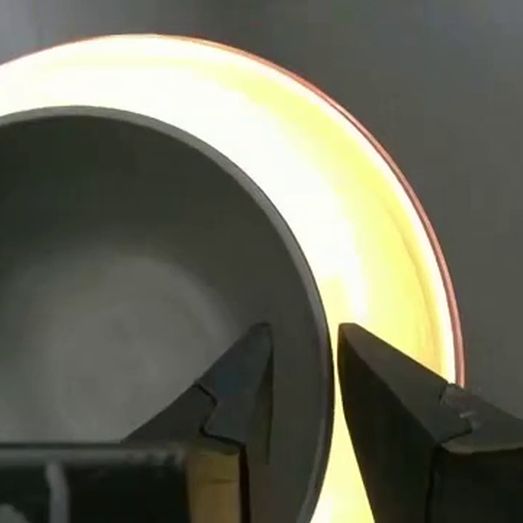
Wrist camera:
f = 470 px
1. How much left-right adjustment before the fingers are lined up with the black bowl located at column 58, row 305?
8.0 centimetres left
2. Tell me the along-axis distance from the gripper's tips to the black bowl located at column 58, row 305.
4.8 centimetres
